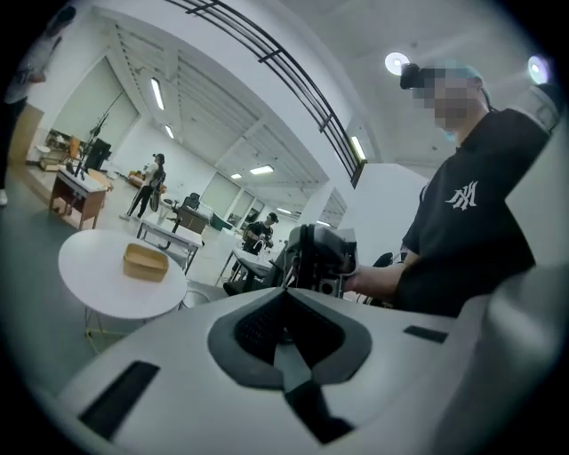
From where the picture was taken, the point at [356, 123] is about 310.0 centimeters away.
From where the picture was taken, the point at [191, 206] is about 339.6 centimeters away.
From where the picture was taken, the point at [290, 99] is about 148.6 centimeters away.
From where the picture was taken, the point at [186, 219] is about 301.2 centimeters away.
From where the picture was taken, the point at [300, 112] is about 162.2 centimeters away.
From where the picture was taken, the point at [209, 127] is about 282.4 centimeters away.
